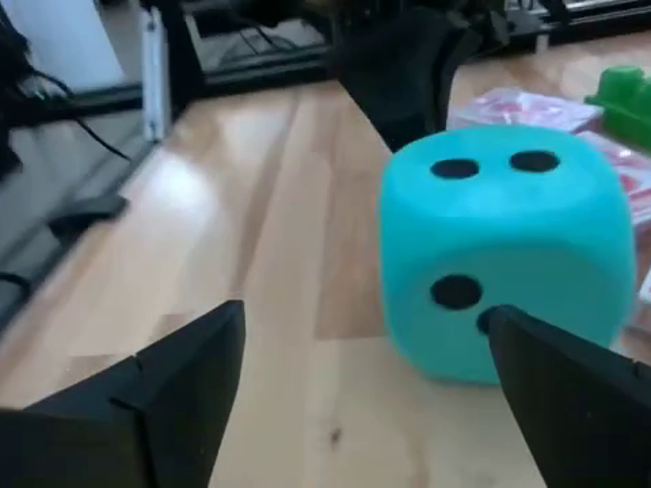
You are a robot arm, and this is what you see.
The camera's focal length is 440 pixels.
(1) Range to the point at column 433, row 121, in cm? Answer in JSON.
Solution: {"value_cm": 21.6}
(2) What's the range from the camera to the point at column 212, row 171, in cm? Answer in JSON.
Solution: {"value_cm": 38.3}
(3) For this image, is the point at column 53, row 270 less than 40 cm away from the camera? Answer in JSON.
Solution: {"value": true}
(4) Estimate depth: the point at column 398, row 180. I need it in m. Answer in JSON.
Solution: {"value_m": 0.158}
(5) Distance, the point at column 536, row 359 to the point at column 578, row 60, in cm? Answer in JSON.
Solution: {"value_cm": 46.5}
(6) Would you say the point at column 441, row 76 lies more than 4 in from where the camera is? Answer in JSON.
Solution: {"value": true}
